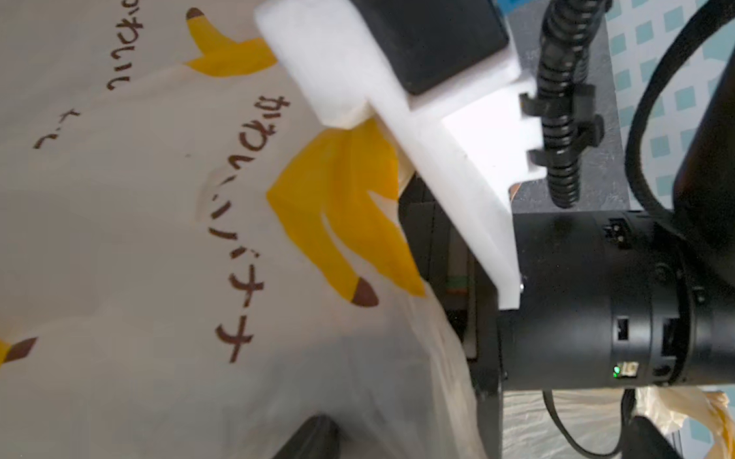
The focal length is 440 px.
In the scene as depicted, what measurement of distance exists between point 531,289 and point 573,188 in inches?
1.23

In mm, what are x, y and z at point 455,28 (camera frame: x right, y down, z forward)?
(18, -37, 83)

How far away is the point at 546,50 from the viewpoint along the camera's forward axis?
9.4 centimetres

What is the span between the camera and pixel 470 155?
10.9 cm

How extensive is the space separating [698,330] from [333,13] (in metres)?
0.12

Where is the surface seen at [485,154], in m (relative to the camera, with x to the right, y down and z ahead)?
(0.031, -0.019, 0.111)

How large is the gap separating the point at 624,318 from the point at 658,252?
2.3 centimetres

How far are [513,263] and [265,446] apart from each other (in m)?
0.07

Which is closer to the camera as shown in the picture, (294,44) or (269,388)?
(294,44)

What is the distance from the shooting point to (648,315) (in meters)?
0.12

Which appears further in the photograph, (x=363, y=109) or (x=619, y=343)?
(x=619, y=343)

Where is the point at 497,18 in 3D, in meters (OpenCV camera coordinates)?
(0.026, -0.039, 0.081)

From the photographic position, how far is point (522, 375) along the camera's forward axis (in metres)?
0.13

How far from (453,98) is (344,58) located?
0.02 m

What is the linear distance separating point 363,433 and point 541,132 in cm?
8.1

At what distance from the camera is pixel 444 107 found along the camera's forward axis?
91 mm

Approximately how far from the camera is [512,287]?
0.373 feet

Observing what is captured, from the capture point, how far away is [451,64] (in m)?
0.09

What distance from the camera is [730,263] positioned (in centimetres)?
8.9

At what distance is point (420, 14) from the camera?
0.08 meters

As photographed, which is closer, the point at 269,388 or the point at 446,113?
the point at 446,113
